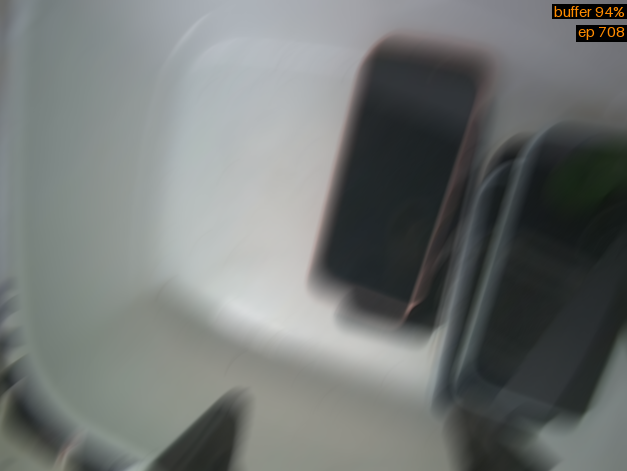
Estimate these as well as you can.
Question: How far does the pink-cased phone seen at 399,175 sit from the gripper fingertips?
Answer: About 4.2 in.

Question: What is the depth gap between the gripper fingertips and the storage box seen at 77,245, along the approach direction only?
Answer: About 3.2 in.

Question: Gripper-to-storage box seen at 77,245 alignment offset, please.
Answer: 6.6 in left, 0.6 in up.

